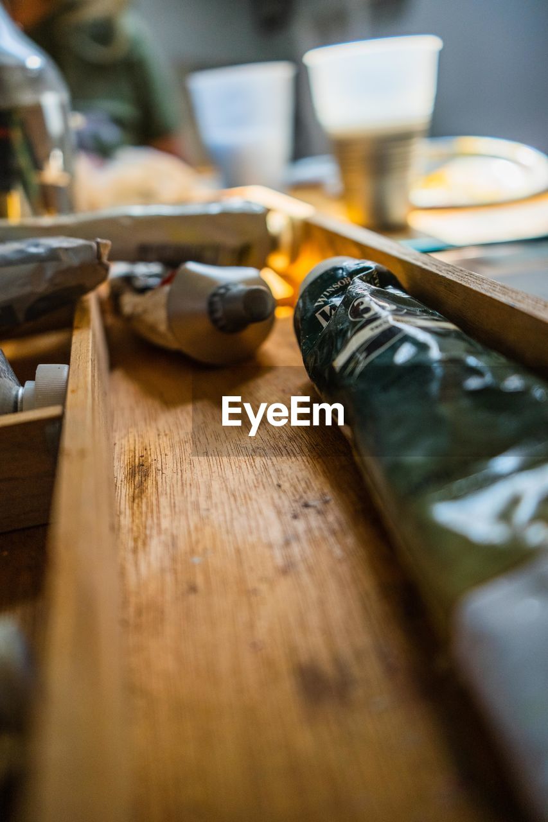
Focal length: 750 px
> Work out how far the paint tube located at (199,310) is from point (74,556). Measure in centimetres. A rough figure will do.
12
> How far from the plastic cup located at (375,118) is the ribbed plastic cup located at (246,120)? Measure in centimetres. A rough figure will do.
15
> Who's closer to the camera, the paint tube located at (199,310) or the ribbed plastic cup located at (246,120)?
paint tube
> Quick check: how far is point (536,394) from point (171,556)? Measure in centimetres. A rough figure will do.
10
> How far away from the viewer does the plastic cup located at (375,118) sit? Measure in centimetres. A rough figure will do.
38
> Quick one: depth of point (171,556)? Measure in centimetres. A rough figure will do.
19
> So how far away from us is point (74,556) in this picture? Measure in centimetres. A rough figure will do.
16
